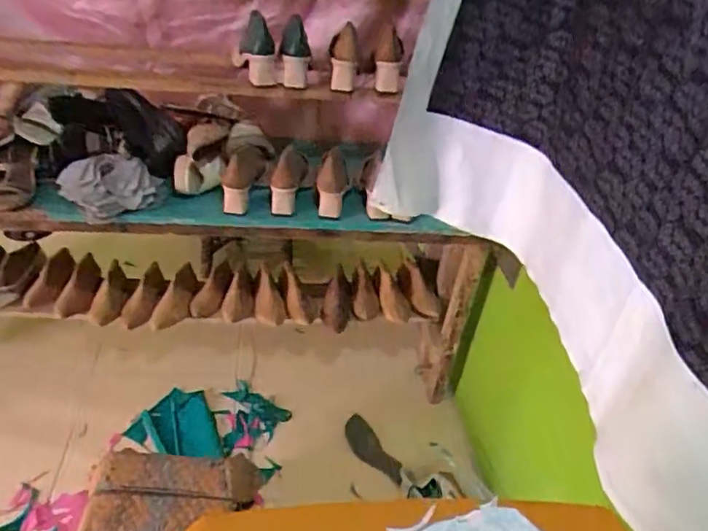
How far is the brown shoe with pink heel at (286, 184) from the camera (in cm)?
132.7
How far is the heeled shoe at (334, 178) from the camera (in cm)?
132.5
